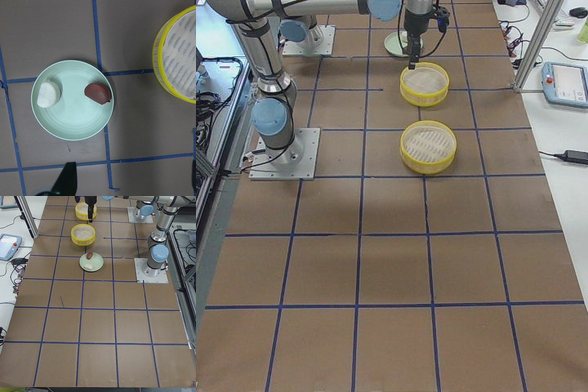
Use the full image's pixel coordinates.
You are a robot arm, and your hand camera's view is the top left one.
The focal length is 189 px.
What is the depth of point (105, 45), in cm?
46.7
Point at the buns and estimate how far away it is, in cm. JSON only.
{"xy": [97, 92], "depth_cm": 44.1}
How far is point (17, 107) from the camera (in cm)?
48.5
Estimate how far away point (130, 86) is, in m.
0.49
